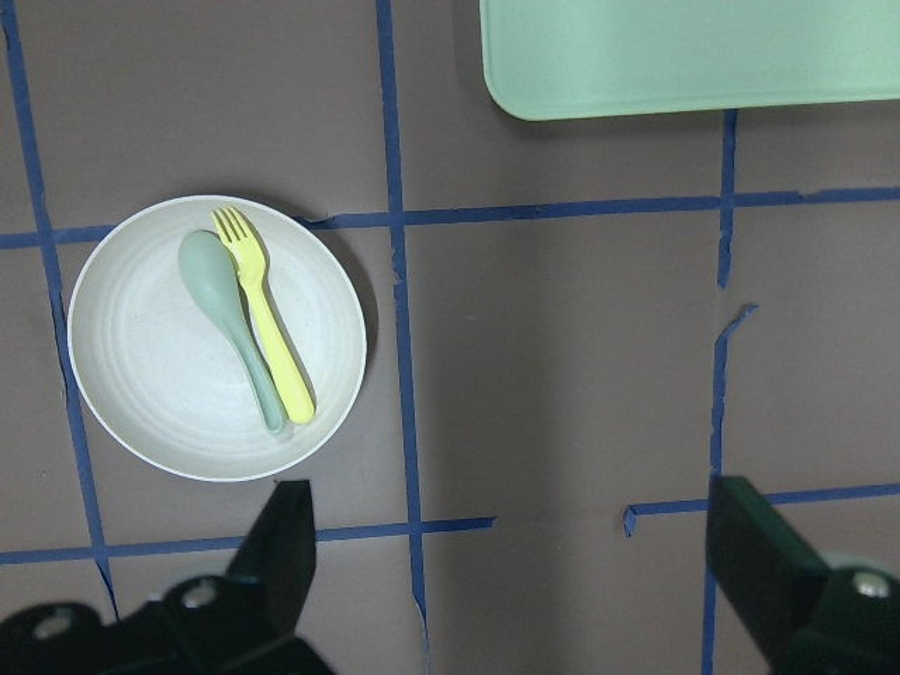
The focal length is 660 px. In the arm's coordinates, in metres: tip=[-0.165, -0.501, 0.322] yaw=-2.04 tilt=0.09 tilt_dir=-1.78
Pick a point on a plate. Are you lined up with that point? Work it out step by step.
Plate: at (161, 378)
Going straight down, the gripper lands at: (448, 308)
Offset right in the image ≈ -0.204 m
Offset up in the image ≈ -0.044 m
Image right, in the arm's axes = (cos(yaw), sin(yaw)) = (cos(-2.04), sin(-2.04)) = (-0.452, -0.892)
Image up, in the arm's axes = (-sin(yaw), cos(yaw)) = (0.892, -0.452)
Move = offset right · image right + offset up · image up = -0.204 · (-0.452, -0.892) + (-0.044) · (0.892, -0.452) = (0.053, 0.202) m
Goal = tip + move = (-0.165, -0.501) + (0.053, 0.202) = (-0.112, -0.299) m
Distance to move = √(0.053² + 0.202²) = 0.209 m
Lined up (within 0.02 m)? 0.209 ≥ 0.02, so no
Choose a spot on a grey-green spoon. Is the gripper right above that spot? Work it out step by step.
Grey-green spoon: at (204, 260)
Going straight down, the gripper lands at: (448, 308)
Offset right in the image ≈ -0.162 m
Offset up in the image ≈ 0.039 m
Image right, in the arm's axes = (cos(yaw), sin(yaw)) = (cos(-2.04), sin(-2.04)) = (-0.452, -0.892)
Image up, in the arm's axes = (-sin(yaw), cos(yaw)) = (0.892, -0.452)
Move = offset right · image right + offset up · image up = -0.162 · (-0.452, -0.892) + 0.039 · (0.892, -0.452) = (0.108, 0.127) m
Goal = tip + move = (-0.165, -0.501) + (0.108, 0.127) = (-0.057, -0.374) m
Distance to move = √(0.108² + 0.127²) = 0.167 m
Lined up (within 0.02 m)? 0.167 ≥ 0.02, so no
